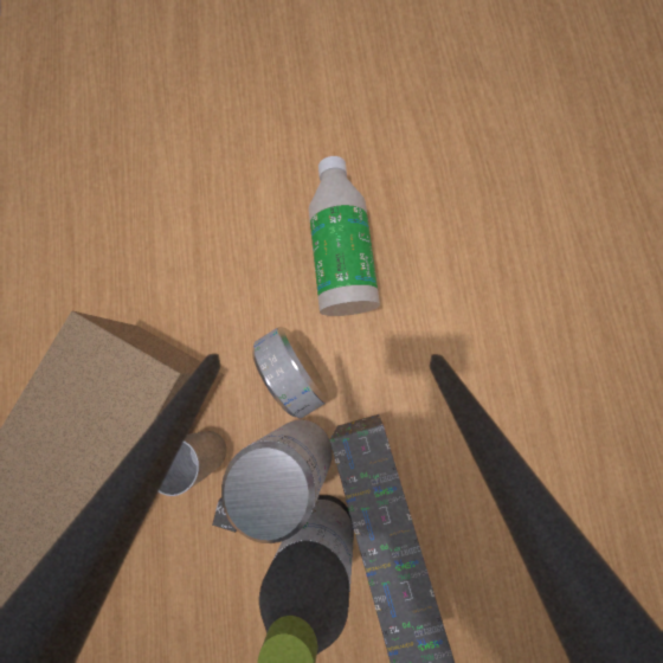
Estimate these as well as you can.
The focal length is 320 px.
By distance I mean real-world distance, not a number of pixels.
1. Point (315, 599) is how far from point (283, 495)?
6.1 cm.
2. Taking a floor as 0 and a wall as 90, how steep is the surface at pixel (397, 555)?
0 deg.
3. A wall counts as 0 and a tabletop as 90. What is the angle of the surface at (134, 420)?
90 deg.
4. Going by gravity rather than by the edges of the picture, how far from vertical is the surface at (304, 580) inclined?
29 deg.
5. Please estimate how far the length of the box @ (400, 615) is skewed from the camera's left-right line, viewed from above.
74 deg.
